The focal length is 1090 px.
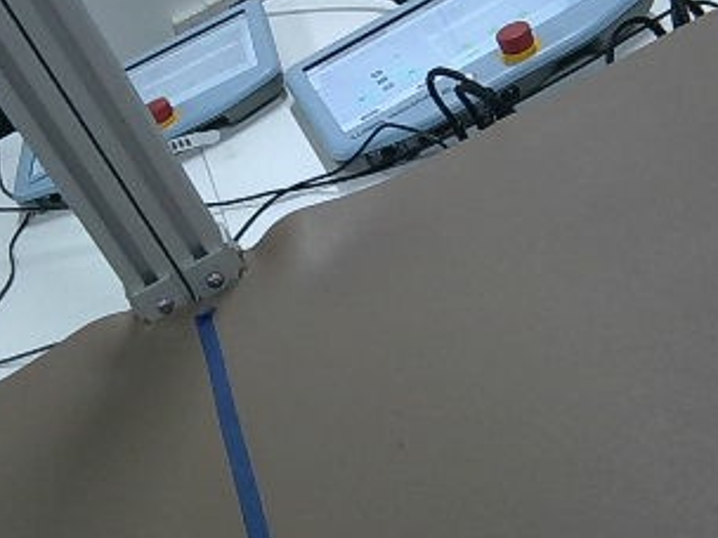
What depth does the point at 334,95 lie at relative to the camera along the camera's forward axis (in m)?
0.960

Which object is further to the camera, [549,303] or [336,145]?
[336,145]

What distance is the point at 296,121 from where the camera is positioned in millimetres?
1013

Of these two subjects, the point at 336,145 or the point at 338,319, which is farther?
the point at 336,145

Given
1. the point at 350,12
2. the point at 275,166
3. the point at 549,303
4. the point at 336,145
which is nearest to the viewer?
the point at 549,303

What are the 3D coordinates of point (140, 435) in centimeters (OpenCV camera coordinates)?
(-11.4, 8.7, 57.2)

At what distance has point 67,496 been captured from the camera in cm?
55.9

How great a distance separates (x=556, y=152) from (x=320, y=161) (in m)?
0.357

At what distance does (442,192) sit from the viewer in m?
0.632

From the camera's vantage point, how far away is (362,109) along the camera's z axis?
3.018 ft

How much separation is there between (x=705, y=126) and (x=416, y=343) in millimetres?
197

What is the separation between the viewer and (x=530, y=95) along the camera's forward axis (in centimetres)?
87.1

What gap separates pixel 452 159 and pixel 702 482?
0.292m

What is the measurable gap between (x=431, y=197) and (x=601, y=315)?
0.160 metres

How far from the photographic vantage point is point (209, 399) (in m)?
0.571

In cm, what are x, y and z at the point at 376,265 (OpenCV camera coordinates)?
(1.0, -0.2, 60.3)

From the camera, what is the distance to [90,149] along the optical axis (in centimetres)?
57.7

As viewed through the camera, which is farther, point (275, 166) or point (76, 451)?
point (275, 166)

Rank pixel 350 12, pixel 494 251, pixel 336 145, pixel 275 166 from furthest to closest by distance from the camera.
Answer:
1. pixel 350 12
2. pixel 275 166
3. pixel 336 145
4. pixel 494 251

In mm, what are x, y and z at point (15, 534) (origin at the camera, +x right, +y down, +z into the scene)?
(-173, 134, 553)

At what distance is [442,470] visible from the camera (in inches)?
18.45

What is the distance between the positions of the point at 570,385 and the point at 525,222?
127mm

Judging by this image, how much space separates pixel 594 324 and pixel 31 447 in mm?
315
